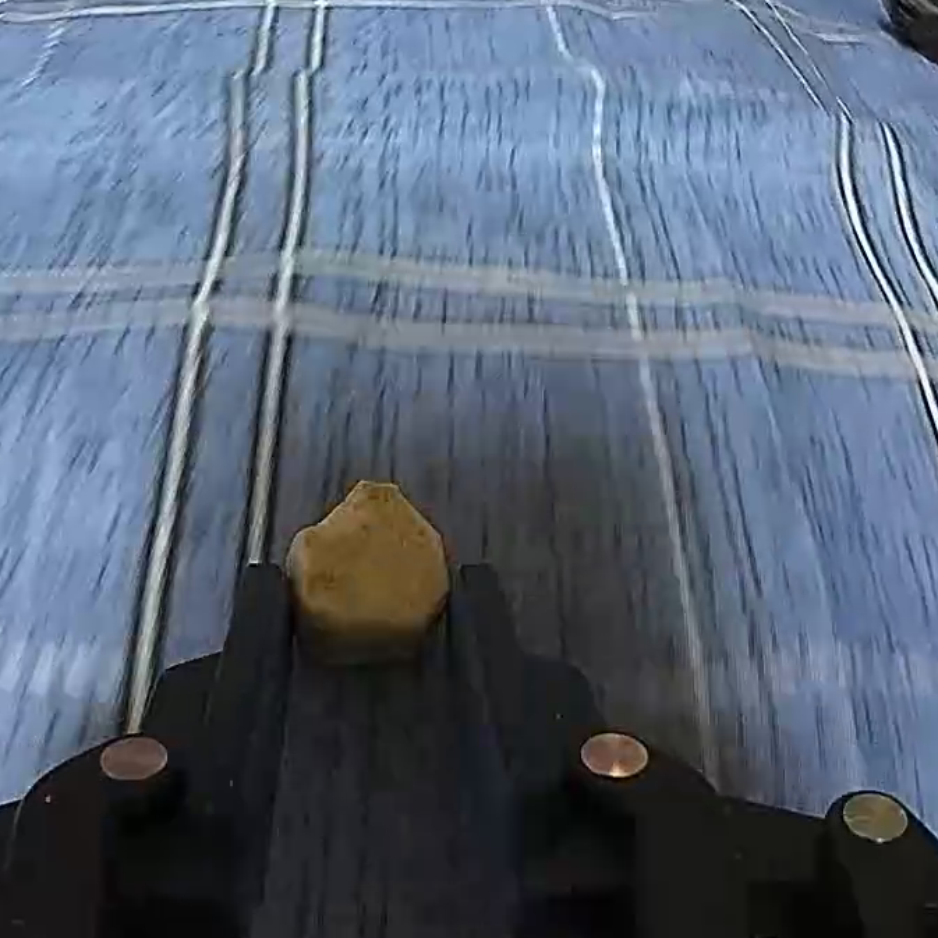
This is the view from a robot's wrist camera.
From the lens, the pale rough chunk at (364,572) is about 11.3 centimeters away.
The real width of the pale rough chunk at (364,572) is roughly 2.1 centimeters.
